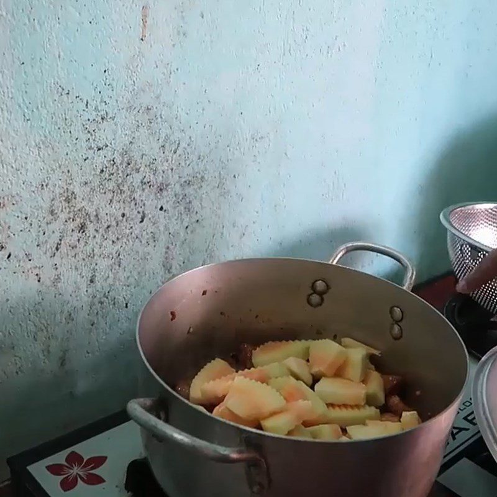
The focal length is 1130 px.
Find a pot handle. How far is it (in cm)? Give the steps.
Position in the image: (183, 438)
Edges: (126, 409), (264, 464)
Size in pixels = sqrt((264 - 126)^2 + (464 - 409)^2) = 149 px
True size: about 10.4 cm
Depth = focal length * true size / size in pixels = 1130 * 10.4 / 149 = 78.9 cm
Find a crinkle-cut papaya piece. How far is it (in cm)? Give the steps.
Position in the image: (253, 399)
Edges: (228, 394), (284, 405)
Size in pixels = sqrt((284 - 228)^2 + (405 - 394)^2) = 57 px
True size: about 4.5 cm
Depth = focal length * true size / size in pixels = 1130 * 4.5 / 57 = 89.2 cm
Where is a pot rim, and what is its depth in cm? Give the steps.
Position in the image: (281, 436)
Edges: (137, 329), (468, 374)
Size in pixels = sqrt((468 - 137)^2 + (374 - 329)^2) = 334 px
True size: about 25.2 cm
Depth = focal length * true size / size in pixels = 1130 * 25.2 / 334 = 85.3 cm
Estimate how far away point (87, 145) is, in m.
0.924
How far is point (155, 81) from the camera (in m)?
0.945
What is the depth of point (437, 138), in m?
1.261
